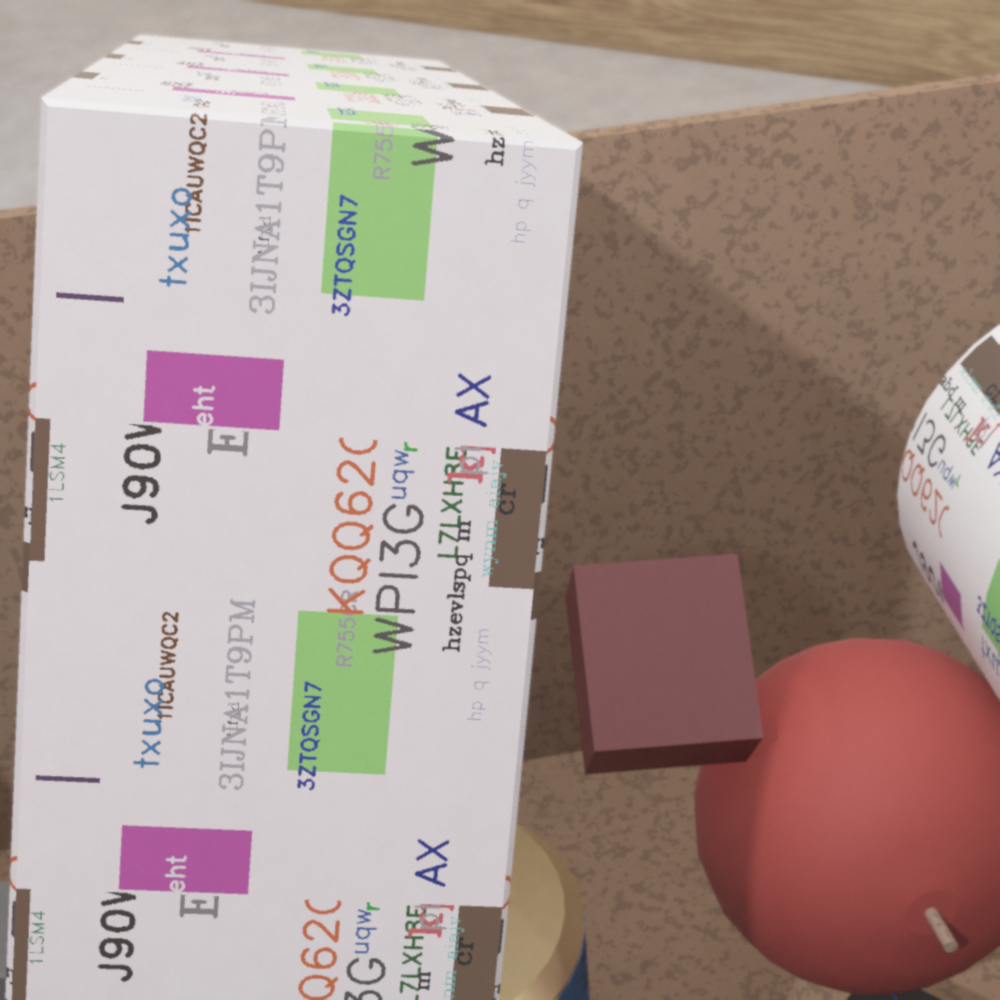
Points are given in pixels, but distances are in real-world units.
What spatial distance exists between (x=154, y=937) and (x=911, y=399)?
0.302 meters

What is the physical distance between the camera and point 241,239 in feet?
0.799

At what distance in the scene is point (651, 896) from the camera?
1.667 ft

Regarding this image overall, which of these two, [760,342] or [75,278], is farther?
[760,342]

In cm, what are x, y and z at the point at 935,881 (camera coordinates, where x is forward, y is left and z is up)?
(40.3, -8.1, -7.1)

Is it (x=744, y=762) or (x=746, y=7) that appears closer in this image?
(x=744, y=762)

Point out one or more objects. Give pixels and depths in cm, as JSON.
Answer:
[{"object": "block", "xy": [662, 664], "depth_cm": 40.2}]

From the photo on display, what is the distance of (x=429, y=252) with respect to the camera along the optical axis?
0.807ft

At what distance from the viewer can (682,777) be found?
1.784 ft

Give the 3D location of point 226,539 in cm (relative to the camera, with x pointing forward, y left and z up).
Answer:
(25.2, 3.2, -0.5)

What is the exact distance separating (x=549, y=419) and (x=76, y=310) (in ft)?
0.182

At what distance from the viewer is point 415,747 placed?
260 mm

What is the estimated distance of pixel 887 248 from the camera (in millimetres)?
496

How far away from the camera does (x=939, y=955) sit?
0.412 meters

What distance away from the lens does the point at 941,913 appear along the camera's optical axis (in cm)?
40.6

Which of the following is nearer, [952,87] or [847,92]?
[952,87]

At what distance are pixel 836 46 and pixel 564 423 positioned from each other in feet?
9.129

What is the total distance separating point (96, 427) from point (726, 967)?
28.2 centimetres
